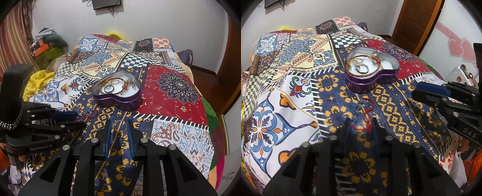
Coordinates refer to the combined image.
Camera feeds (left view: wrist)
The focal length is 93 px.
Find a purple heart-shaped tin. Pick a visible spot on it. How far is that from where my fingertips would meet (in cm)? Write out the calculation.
Where the fingertips would meet: at (118, 125), depth ≈ 12.9 cm
Purple heart-shaped tin: at (117, 102), depth ≈ 16.4 cm
Forward = object depth - fingertip depth = 16.4 - 12.9 = 3.5 cm
Right of the fingertips ≈ -0.1 cm
Down from the fingertips ≈ -3.1 cm
Straight-line distance = √(forward² + right² + down²) = √(3.5² + (-0.1)² + (-3.1)²) = 4.7 cm
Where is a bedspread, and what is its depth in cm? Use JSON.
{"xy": [173, 93], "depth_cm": 17.3}
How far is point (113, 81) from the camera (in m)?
0.210
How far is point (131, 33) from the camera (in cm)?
108.5
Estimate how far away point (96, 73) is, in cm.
28.3
